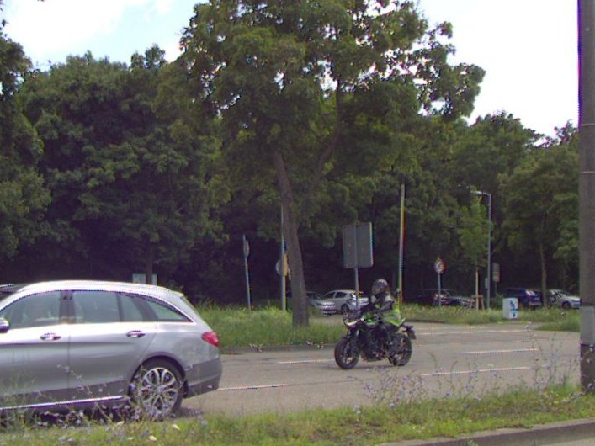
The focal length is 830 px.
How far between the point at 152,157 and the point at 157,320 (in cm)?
3280

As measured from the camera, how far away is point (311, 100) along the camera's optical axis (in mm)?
22855

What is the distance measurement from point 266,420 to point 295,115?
20.2m

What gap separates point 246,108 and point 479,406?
16.0 meters

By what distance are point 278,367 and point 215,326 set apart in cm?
106

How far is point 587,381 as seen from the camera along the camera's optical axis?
32.4 feet

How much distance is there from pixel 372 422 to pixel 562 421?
2.03 meters

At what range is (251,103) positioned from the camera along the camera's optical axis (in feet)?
77.0

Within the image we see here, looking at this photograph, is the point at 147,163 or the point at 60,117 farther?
the point at 147,163

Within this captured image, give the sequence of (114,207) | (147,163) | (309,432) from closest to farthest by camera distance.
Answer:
(309,432), (114,207), (147,163)

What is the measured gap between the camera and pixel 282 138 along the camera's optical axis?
22.7 meters

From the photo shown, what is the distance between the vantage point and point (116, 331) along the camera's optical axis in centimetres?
834

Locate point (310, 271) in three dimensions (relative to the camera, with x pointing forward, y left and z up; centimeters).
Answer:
(6117, -72, -339)

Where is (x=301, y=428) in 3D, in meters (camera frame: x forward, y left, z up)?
(6.61, -0.01, -1.56)

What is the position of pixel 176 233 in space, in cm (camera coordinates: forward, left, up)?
(4241, 625, -49)

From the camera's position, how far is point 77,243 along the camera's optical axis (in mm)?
41479

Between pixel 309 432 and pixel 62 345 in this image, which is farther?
pixel 62 345

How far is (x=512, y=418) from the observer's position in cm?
799

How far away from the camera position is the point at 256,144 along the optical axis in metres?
22.9

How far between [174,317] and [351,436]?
152 inches

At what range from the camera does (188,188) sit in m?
43.6

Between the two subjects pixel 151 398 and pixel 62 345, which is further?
pixel 62 345

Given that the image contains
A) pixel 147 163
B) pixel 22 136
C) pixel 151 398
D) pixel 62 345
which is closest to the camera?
pixel 151 398
